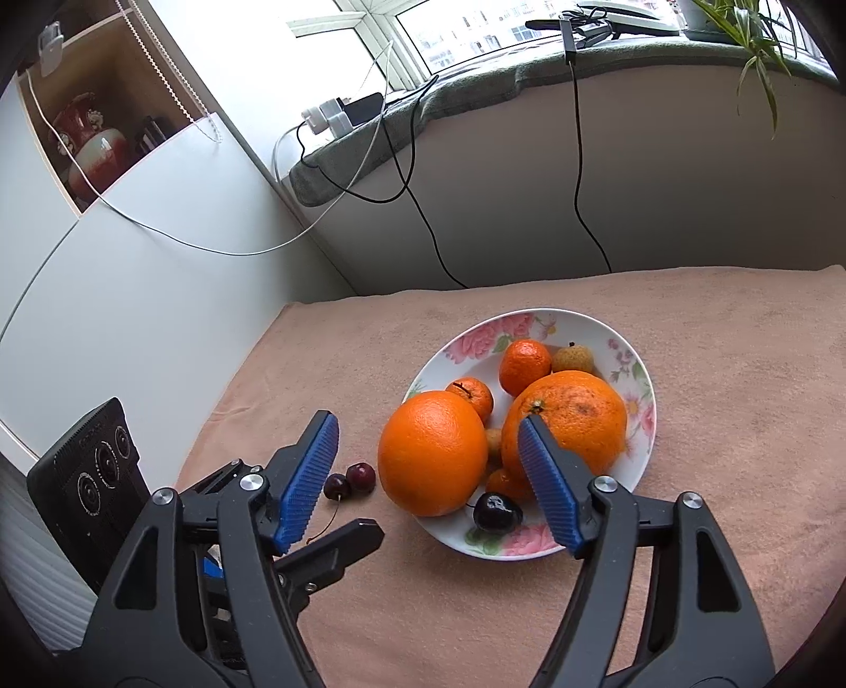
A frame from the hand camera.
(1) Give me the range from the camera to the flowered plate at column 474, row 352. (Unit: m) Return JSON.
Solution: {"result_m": 0.26}
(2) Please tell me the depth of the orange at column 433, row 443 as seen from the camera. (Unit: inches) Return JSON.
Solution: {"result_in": 6}
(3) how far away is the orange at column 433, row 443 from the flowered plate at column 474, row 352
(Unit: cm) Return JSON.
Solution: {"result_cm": 11}
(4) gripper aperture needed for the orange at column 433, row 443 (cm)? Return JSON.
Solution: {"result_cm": 6}
